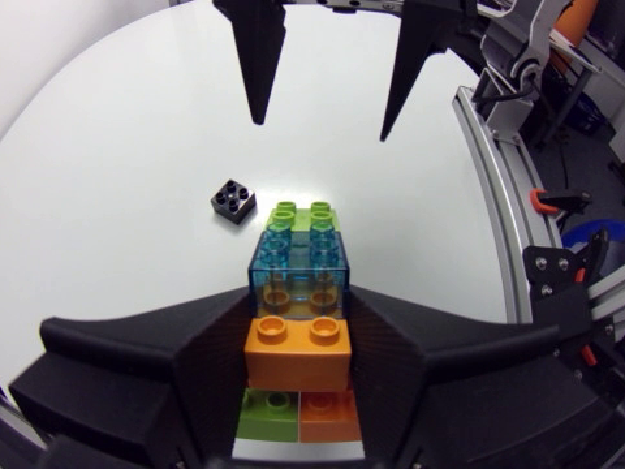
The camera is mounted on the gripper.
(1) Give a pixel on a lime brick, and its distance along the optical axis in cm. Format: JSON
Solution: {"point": [270, 411], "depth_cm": 9}
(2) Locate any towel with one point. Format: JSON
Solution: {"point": null}
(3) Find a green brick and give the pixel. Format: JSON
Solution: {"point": [301, 220]}
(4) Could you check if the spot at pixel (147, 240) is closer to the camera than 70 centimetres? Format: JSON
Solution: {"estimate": true}
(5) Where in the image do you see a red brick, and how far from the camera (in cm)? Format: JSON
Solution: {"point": [331, 416], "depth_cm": 9}
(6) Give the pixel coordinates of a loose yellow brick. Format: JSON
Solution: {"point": null}
